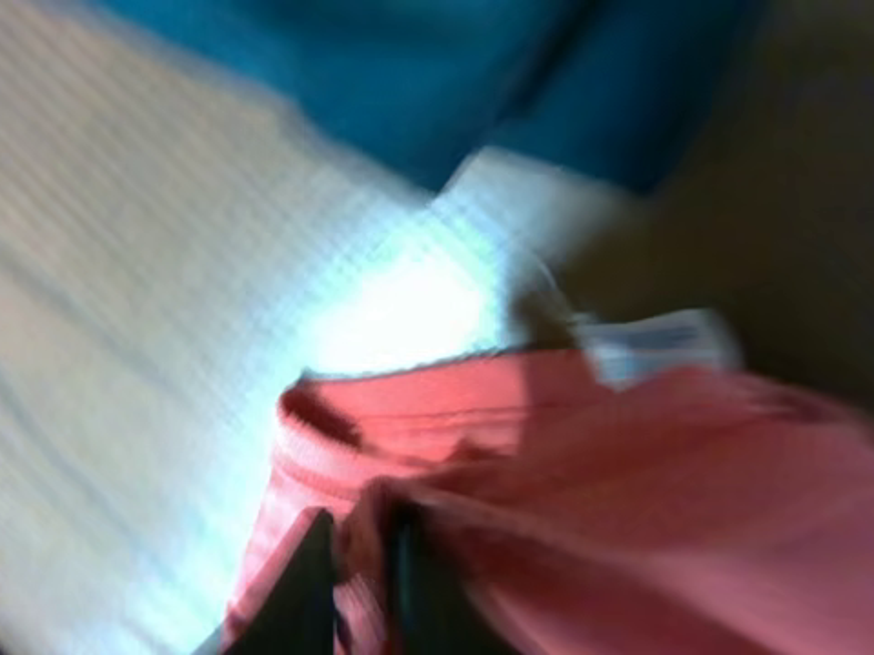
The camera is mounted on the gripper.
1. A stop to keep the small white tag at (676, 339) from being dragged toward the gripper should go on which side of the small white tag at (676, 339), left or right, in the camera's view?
left
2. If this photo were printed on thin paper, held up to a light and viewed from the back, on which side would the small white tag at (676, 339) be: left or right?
left
